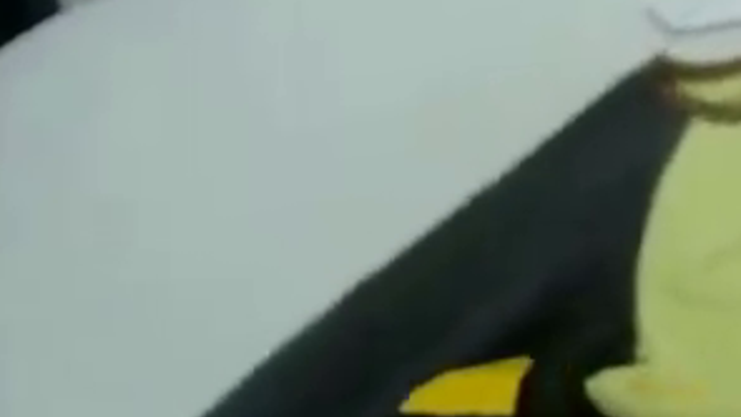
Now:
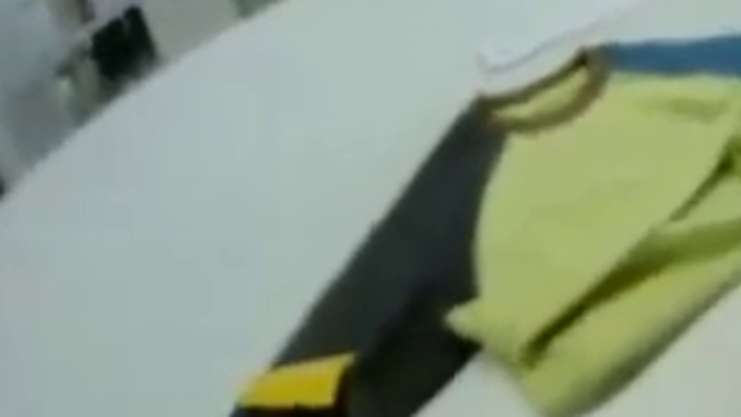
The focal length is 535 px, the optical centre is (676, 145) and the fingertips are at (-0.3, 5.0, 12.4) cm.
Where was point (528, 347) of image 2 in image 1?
out of view
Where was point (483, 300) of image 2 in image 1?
[653, 365]
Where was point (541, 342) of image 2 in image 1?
out of view
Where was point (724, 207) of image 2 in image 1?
out of view
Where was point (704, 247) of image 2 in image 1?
out of view
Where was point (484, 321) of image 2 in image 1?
[658, 405]
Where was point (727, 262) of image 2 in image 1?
out of view
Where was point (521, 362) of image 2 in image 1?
out of view
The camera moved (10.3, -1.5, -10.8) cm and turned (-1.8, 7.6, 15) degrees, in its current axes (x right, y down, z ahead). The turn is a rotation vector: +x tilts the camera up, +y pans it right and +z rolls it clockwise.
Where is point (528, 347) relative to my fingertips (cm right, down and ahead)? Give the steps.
In image 1: out of view, so can't triangulate
Estimated depth ~ 27.4 cm
Right of the camera ~ -8.2 cm
Down from the camera ~ 11.3 cm
From the fingertips = (right, down, depth) - fingertips = (-8.2, 11.3, 27.4) - (-0.3, 5.0, 12.4) = (-7.9, 6.3, 15.0) cm
Between the fingers? no
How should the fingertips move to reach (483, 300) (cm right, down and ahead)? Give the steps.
In image 1: (653, 365)
Lens distortion: too large to triangulate
Estimated depth ~ 29.1 cm
Right of the camera ~ -11.4 cm
Down from the camera ~ 9.1 cm
From the fingertips = (right, down, depth) - fingertips = (-11.4, 9.1, 29.1) - (-0.3, 5.0, 12.4) = (-11.1, 4.1, 16.7) cm
Between the fingers? no
